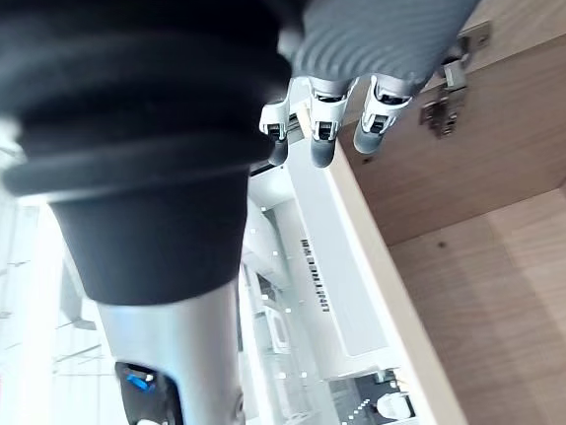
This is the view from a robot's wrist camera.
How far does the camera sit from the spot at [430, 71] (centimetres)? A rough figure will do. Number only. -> 9
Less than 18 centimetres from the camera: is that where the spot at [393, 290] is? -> no
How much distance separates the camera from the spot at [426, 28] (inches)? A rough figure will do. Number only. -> 3
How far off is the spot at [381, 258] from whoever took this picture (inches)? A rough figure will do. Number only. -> 9
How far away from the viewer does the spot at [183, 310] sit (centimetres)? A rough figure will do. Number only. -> 6
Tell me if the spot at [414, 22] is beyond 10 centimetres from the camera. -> no
